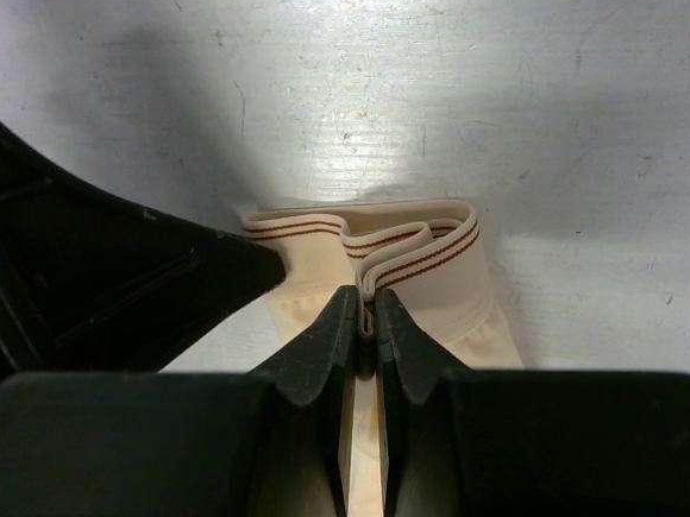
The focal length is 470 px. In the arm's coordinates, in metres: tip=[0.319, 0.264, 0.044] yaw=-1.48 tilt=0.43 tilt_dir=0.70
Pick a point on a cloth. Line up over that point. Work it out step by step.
Cloth: pixel (415, 248)
Where the gripper would land: (361, 281)
Offset right in the picture ≈ 0.015 m
Offset up in the picture ≈ 0.009 m
Picture right, in the arm's axes = (cos(yaw), sin(yaw)) = (cos(-1.48), sin(-1.48)) = (0.091, -0.996)
Picture up, in the arm's axes = (-sin(yaw), cos(yaw)) = (0.996, 0.091)
Move = offset right × picture right + offset up × picture up = 0.015 × (0.091, -0.996) + 0.009 × (0.996, 0.091) = (0.010, -0.014) m
New position = tip + move = (0.319, 0.264) + (0.010, -0.014) = (0.329, 0.250) m
Length of the move = √(0.010² + (-0.014)²) = 0.017 m
Lined up already (within 0.02 m)? 0.017 < 0.02, so yes
